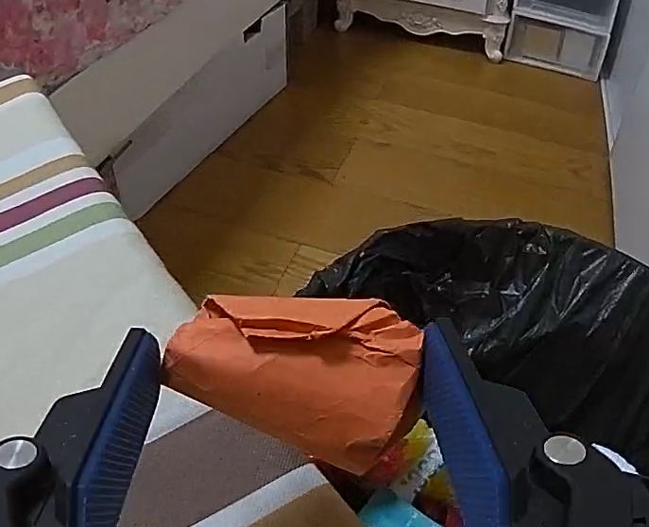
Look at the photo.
distance between the surface at [362, 91] and the surface at [254, 107] (cm) ... 30.7
the surface at [537, 469] depth (cm) ... 7.8
estimated 3D distance, the surface at [604, 369] to the surface at [537, 469] (cm) ... 27.6
far object the surface at [284, 186] vs the surface at [142, 381] ... surface at [284, 186]
depth to the surface at [543, 454] (cm) ... 7.9
the surface at [254, 107] range from camera (cm) ... 138.0
farther item, the surface at [362, 91] vs the surface at [604, 369] ... surface at [362, 91]
